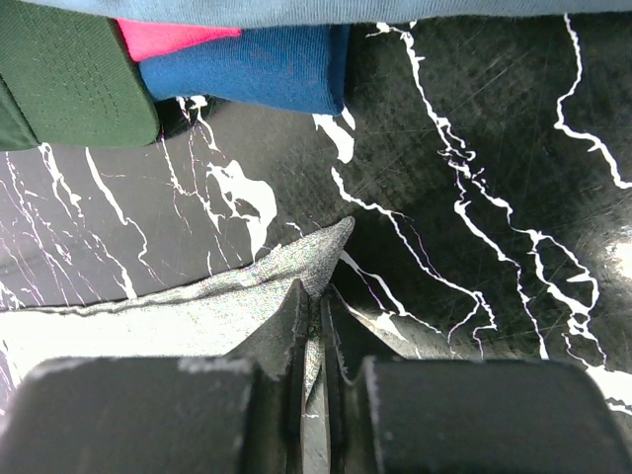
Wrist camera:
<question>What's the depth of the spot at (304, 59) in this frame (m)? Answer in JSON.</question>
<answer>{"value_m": 0.107}</answer>
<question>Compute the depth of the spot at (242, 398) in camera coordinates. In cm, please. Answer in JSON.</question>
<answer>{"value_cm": 4.2}</answer>
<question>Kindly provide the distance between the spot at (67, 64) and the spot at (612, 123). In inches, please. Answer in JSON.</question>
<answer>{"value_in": 6.9}</answer>
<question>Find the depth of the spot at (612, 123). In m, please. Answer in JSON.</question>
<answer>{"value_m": 0.091}</answer>
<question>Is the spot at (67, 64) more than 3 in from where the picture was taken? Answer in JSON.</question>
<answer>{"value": true}</answer>
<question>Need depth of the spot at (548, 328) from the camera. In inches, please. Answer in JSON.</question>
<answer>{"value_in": 4.4}</answer>
